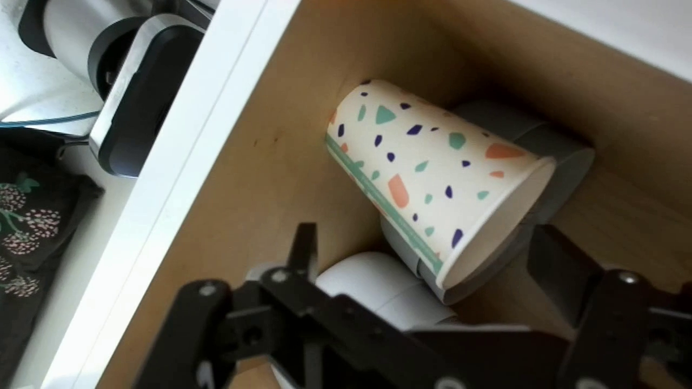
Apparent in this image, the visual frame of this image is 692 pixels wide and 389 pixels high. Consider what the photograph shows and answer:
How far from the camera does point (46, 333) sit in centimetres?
104.8

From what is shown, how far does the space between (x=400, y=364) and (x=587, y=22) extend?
0.372ft

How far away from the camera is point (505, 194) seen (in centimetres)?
17.6

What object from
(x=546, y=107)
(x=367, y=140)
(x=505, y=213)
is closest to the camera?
(x=505, y=213)

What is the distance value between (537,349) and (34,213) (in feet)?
3.535

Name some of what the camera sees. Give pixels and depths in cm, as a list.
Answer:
- patterned cup (411, 162): 20.3 cm
- cabinet shelf (232, 178): 22.1 cm
- grey vessel (540, 141): 28.7 cm

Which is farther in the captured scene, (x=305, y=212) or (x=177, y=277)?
(x=305, y=212)

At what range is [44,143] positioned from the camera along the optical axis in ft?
3.242

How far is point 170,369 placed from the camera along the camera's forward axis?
0.081 metres

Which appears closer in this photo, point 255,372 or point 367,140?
point 367,140

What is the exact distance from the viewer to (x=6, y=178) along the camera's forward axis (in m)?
0.869

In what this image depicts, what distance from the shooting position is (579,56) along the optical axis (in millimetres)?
139

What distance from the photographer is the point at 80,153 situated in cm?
98.2

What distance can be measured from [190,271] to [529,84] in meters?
0.238

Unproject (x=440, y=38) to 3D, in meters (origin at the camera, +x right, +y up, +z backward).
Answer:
(0.061, 0.107, -0.268)

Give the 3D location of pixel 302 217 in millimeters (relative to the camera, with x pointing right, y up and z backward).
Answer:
(-35, -16, -299)

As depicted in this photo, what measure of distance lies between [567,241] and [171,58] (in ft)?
1.206

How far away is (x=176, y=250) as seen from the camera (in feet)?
0.742
